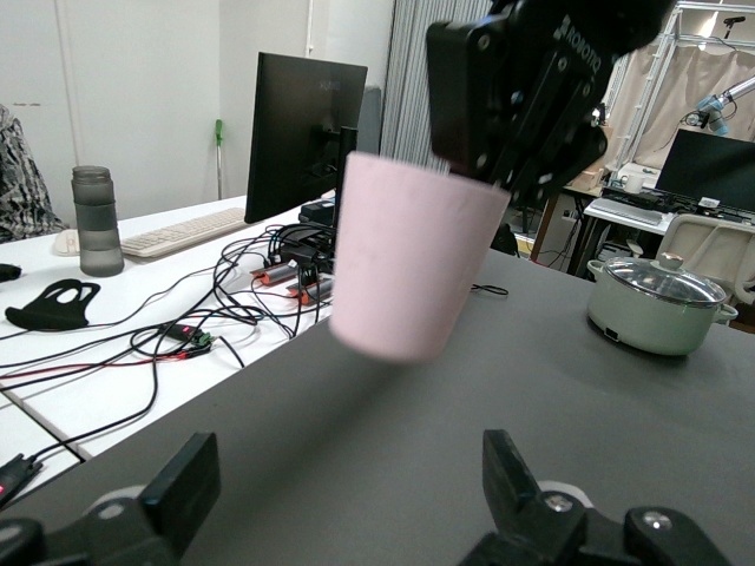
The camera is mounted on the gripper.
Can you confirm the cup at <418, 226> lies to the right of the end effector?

yes

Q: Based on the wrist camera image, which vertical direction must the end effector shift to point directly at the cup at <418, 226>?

up

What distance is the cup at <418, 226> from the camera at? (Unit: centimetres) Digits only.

20.1

